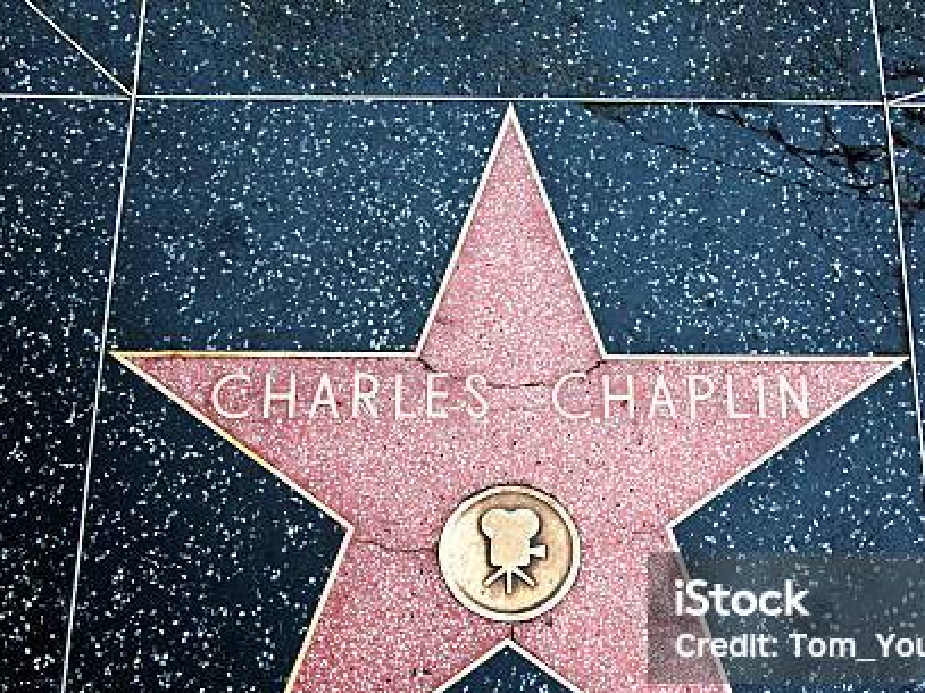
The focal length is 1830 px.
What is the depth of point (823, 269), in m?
2.113
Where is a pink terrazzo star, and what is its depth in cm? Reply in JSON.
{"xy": [480, 437], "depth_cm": 203.1}
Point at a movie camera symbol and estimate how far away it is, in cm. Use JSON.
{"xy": [512, 546], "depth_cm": 198.9}
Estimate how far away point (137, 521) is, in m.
2.003
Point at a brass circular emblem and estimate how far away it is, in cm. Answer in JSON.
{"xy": [510, 553], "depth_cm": 198.7}
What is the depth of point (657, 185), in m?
2.144
